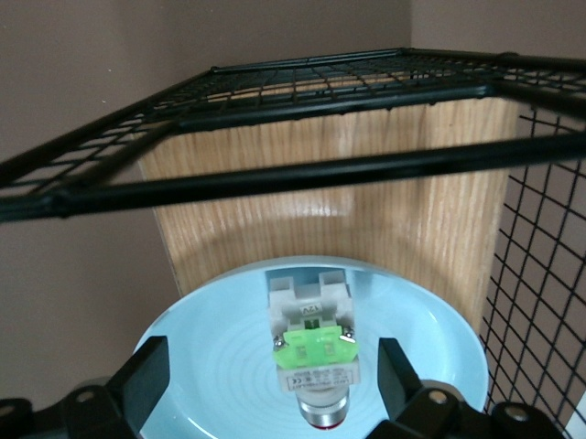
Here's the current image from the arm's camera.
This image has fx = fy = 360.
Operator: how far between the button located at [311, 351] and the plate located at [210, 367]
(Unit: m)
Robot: About 0.073 m apart.
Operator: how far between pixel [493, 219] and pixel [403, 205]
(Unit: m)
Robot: About 0.043 m apart.
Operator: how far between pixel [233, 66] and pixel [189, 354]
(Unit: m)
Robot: About 0.209 m apart.
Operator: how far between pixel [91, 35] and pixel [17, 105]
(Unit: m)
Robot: About 0.088 m apart.
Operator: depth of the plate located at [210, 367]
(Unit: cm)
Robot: Roughly 19.6 cm.
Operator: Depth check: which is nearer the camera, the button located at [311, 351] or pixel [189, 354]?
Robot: Closer: the button located at [311, 351]
